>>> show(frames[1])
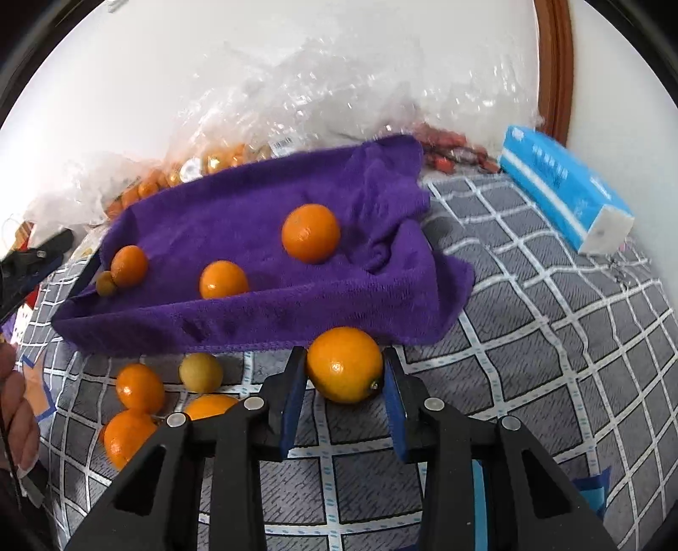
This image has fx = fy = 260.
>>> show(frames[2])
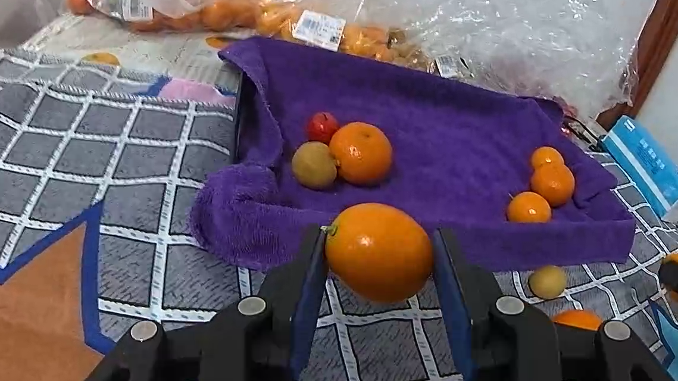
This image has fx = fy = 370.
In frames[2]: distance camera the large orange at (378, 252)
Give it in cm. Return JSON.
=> {"estimate_cm": 10.3}
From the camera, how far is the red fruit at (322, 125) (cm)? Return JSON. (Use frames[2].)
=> {"estimate_cm": 24.7}
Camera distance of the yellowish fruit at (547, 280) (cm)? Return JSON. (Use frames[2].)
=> {"estimate_cm": 20.4}
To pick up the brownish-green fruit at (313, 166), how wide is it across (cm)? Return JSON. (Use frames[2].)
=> {"estimate_cm": 2.6}
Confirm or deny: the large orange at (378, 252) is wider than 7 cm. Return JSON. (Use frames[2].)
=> {"estimate": false}
